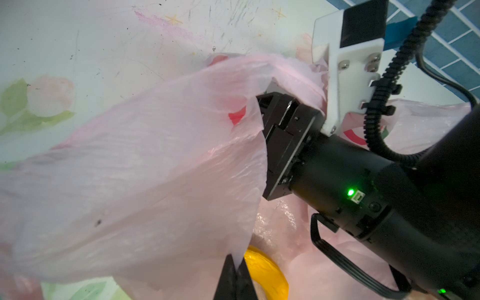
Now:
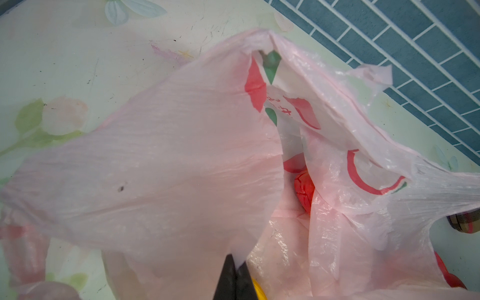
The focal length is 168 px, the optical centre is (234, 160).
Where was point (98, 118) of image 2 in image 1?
[86, 96]
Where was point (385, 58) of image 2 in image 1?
[397, 8]
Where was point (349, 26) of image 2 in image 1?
out of view
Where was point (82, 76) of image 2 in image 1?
[63, 51]
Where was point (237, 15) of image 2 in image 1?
out of view
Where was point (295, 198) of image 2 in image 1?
hidden
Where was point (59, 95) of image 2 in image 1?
[42, 74]
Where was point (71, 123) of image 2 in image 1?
[59, 103]
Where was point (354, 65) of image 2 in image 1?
hidden
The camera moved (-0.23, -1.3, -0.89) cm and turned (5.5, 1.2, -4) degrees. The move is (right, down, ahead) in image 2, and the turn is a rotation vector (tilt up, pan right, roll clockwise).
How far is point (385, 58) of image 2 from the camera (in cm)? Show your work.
Match in image 1: (397, 8)
Lens distortion: small, but non-square pixels can throw off triangulation
Estimated depth ≈ 41.7 cm
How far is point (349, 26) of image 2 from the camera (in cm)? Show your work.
Match in image 1: out of view, so can't triangulate
Estimated depth ≈ 38.8 cm
